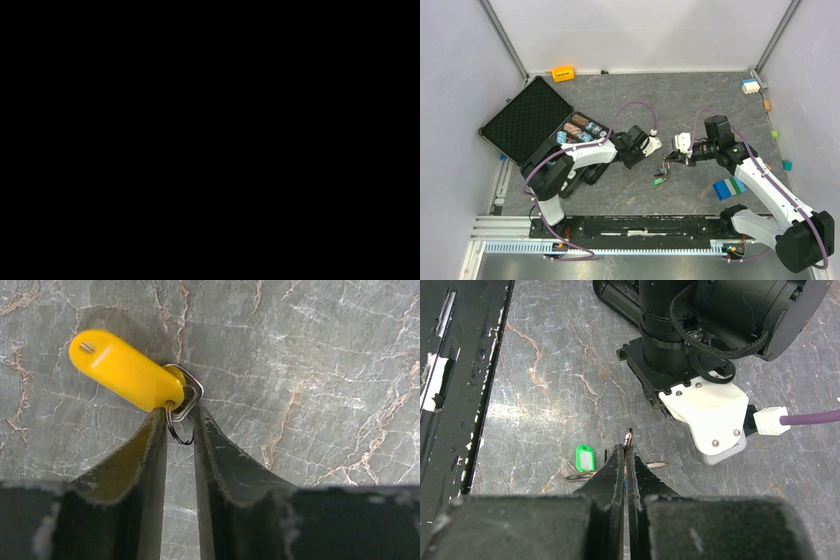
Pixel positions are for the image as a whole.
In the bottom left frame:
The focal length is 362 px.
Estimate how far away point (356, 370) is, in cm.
13.5
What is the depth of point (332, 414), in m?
0.144
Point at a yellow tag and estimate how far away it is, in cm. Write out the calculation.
Location: (125, 368)
Edge pixels: (73, 338), (179, 404)
Size in the image = √((179 − 73)² + (404 − 338)²) = 125 px
True size ≈ 4.9 cm
Depth = focal length × true size / size in the image = 362 × 4.9 / 125 = 14.2 cm
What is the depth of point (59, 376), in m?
0.153
